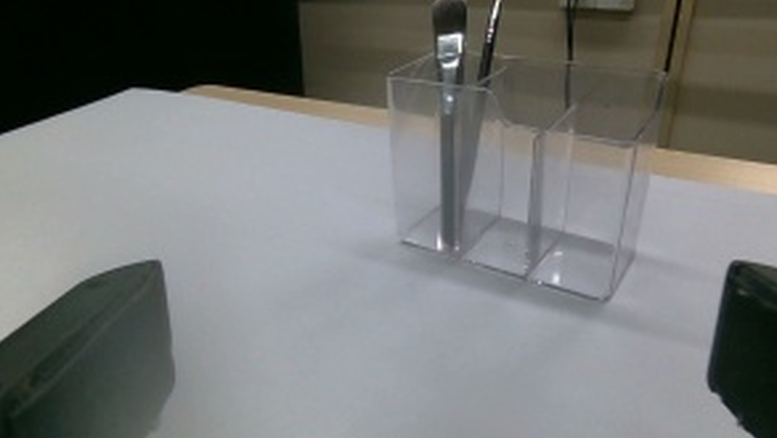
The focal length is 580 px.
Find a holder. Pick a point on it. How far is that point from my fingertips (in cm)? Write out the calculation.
Where the fingertips would meet: at (434, 276), depth ≈ 11.2 cm
Holder: at (521, 147), depth ≈ 26.9 cm
Ahead = object depth - fingertip depth = 26.9 - 11.2 = 15.7 cm
Right of the fingertips ≈ 5.3 cm
Down from the fingertips ≈ -5.1 cm
Total distance = √(ahead² + right² + down²) = √(15.7² + 5.3² + (-5.1)²) = 17.3 cm
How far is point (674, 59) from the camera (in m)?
1.337
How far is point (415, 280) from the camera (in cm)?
31.1
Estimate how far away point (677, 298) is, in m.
0.283
